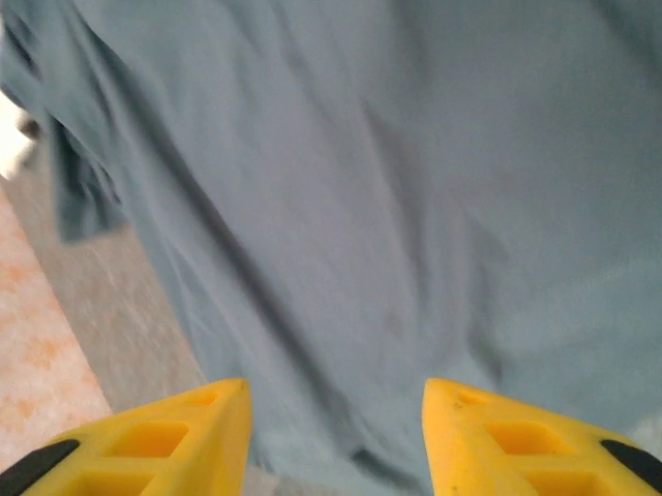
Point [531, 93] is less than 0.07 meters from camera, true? no
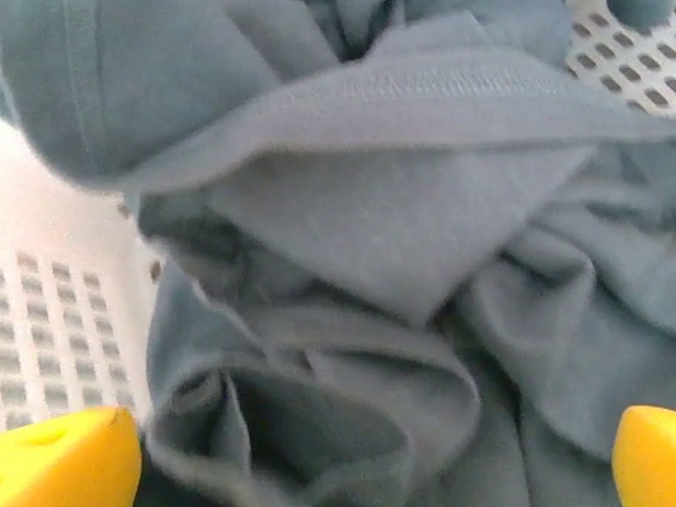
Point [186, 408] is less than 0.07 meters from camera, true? no
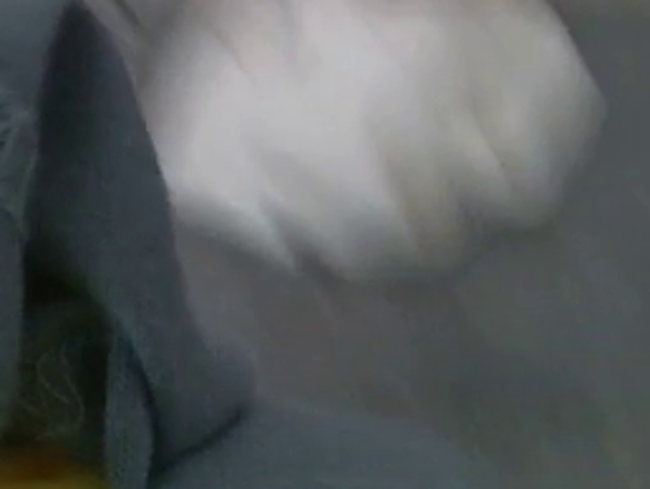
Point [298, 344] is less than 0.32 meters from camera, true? no
